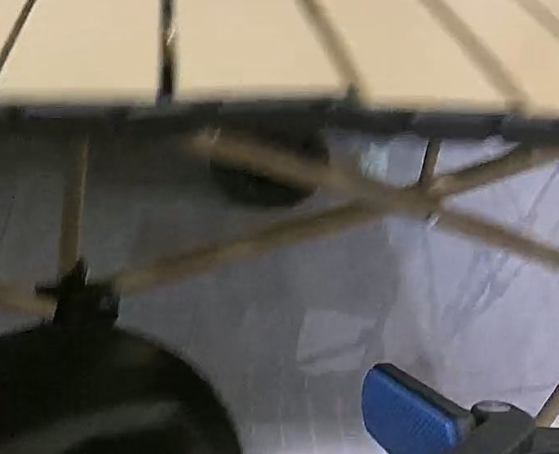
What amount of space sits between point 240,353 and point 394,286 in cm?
23.4

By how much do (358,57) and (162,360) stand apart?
25.3 centimetres

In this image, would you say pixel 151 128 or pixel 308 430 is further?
pixel 308 430

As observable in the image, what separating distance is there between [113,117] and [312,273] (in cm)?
65.3

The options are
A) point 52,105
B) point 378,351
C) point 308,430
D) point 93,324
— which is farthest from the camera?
point 378,351

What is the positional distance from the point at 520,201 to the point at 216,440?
76.6 centimetres

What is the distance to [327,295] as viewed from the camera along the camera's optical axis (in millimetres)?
788

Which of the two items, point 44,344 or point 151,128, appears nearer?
point 151,128

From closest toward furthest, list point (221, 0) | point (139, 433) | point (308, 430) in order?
point (221, 0)
point (139, 433)
point (308, 430)

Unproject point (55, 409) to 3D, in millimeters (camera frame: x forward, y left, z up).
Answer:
(429, 169, -142)

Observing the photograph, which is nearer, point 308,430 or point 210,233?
point 308,430

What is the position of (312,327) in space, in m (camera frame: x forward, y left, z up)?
(0.747, -0.043, -0.124)

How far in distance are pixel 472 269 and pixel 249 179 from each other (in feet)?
1.137

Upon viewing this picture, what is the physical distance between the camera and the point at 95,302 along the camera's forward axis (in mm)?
349

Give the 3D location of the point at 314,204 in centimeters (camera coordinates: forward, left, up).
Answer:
(91.0, -5.3, 3.3)

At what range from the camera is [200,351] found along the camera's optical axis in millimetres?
709

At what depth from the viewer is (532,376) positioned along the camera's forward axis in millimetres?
713

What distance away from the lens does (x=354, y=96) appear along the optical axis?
0.610ft

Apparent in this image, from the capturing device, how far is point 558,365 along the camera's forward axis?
2.381ft

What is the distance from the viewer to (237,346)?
72.0 cm

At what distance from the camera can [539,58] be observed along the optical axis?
0.743 feet

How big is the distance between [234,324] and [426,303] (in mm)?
258

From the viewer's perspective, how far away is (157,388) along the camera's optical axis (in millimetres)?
405
